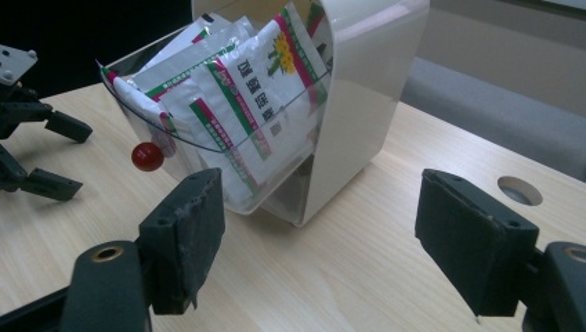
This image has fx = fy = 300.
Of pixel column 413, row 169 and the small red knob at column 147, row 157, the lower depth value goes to the small red knob at column 147, row 157.
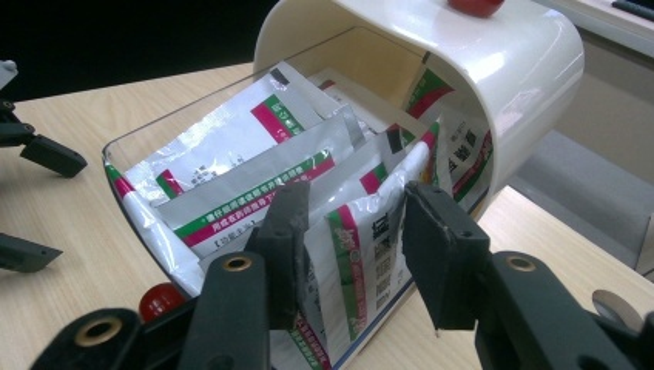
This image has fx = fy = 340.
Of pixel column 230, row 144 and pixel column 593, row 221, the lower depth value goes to pixel column 230, row 144.
